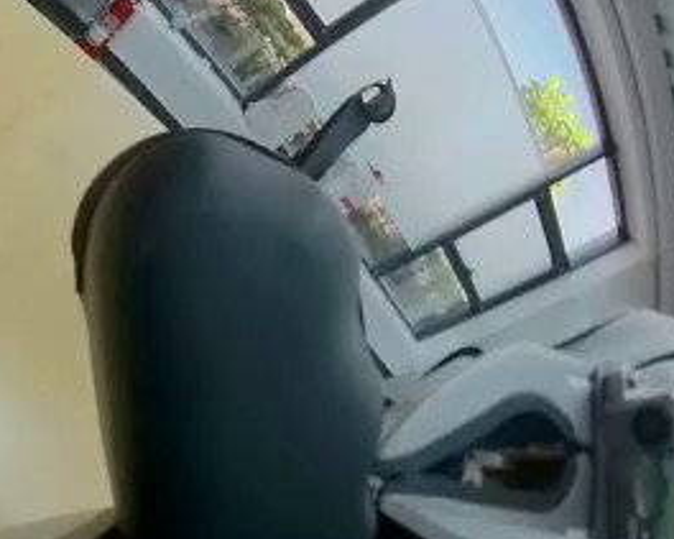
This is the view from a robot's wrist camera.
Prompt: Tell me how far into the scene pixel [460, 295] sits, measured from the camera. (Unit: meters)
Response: about 3.16 m

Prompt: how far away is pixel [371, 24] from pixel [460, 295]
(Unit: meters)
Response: about 2.07 m

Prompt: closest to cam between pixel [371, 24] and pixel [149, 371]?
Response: pixel [149, 371]

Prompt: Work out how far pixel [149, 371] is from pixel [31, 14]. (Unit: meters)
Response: about 0.55 m

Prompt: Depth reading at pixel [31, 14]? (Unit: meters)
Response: about 0.34 m

